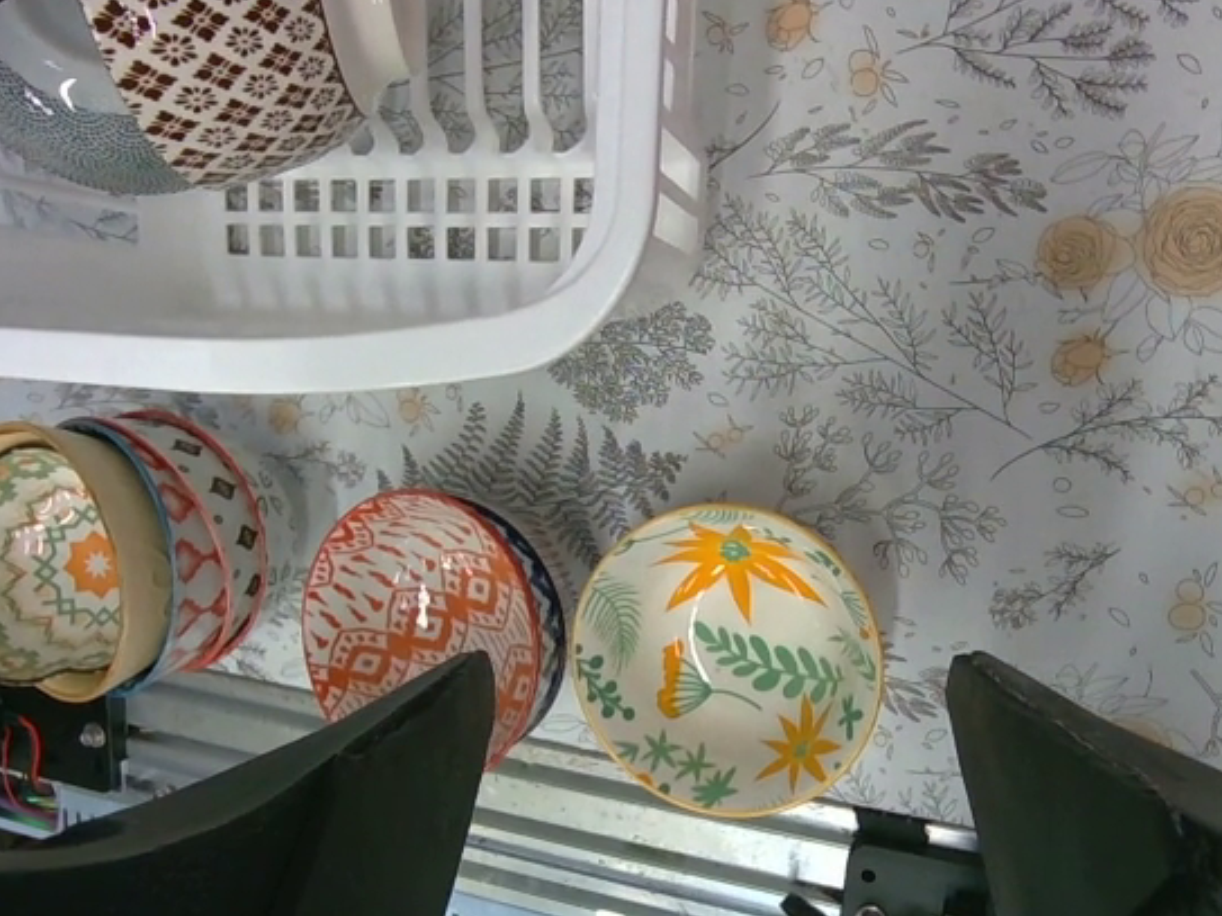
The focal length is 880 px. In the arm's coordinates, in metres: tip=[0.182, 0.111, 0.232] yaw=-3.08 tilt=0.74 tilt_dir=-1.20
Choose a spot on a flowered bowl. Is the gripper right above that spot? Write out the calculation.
Flowered bowl: pixel (728, 665)
Spot straight below the gripper: (875, 493)
Error right in the picture ≈ -0.061 m
Error up in the picture ≈ -0.075 m
Picture right, in the arm's axes = (cos(yaw), sin(yaw)) = (cos(-3.08), sin(-3.08)) = (-0.998, -0.062)
Picture up, in the arm's axes = (-sin(yaw), cos(yaw)) = (0.062, -0.998)
Move = error right × picture right + error up × picture up = -0.061 × (-0.998, -0.062) + (-0.075) × (0.062, -0.998) = (0.056, 0.079) m
New position = tip + move = (0.182, 0.111) + (0.056, 0.079) = (0.238, 0.190) m
Length of the move = √(0.056² + 0.079²) = 0.097 m
Lined up (within 0.02 m)? 0.097 ≥ 0.02, so no
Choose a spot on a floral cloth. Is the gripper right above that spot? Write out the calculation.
Floral cloth: pixel (1009, 327)
Spot straight below the gripper: (875, 493)
Error right in the picture ≈ 0.049 m
Error up in the picture ≈ 0.066 m
Picture right, in the arm's axes = (cos(yaw), sin(yaw)) = (cos(-3.08), sin(-3.08)) = (-0.998, -0.062)
Picture up, in the arm's axes = (-sin(yaw), cos(yaw)) = (0.062, -0.998)
Move = error right × picture right + error up × picture up = 0.049 × (-0.998, -0.062) + 0.066 × (0.062, -0.998) = (-0.045, -0.069) m
New position = tip + move = (0.182, 0.111) + (-0.045, -0.069) = (0.137, 0.042) m
Length of the move = √((-0.045)² + (-0.069)²) = 0.082 m
Lined up (within 0.02 m)? 0.082 ≥ 0.02, so no
